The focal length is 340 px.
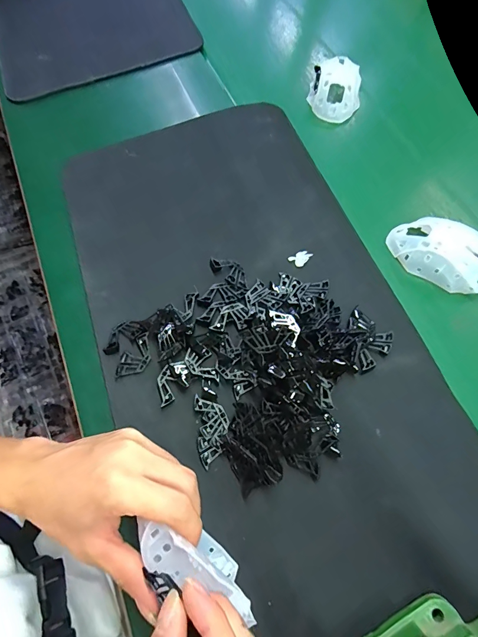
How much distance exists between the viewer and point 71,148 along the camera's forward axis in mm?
490

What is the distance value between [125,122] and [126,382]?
39.2 centimetres

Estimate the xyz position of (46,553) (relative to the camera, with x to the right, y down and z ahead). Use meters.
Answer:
(-0.195, 0.238, 0.348)

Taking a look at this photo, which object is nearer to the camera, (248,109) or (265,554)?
(265,554)

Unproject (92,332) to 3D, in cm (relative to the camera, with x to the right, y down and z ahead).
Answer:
(-15.5, 1.5, 36.5)

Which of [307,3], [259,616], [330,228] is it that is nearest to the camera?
[259,616]

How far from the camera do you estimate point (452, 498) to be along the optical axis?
27.4cm

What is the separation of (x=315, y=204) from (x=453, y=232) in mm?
147

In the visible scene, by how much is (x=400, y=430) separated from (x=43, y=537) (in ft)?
1.220

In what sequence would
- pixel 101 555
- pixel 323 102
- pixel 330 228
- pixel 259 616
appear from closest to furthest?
pixel 101 555 → pixel 259 616 → pixel 330 228 → pixel 323 102

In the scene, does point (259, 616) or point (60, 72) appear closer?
point (259, 616)

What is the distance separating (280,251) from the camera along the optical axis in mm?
378

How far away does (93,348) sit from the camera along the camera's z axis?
35.5cm

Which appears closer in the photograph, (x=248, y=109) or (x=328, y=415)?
(x=328, y=415)

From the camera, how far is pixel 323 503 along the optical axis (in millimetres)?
285

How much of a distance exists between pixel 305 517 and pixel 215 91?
0.605 meters

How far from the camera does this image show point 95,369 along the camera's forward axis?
0.344 m

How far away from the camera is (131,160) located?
1.434ft

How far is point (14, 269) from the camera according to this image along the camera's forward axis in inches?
38.10

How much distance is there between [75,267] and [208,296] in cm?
16.2

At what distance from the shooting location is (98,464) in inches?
8.73

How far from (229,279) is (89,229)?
0.598ft

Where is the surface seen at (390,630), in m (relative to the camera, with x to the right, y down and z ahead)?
(0.108, 0.222, 0.244)
